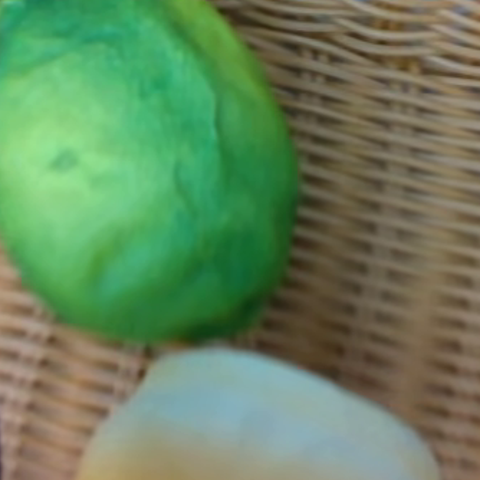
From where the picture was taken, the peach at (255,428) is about 15.7 cm away.
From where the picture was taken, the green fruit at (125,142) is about 16.8 cm away.
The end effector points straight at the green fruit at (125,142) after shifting 3.4 cm to the left and 1.3 cm up.
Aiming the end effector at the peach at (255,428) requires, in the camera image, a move down.
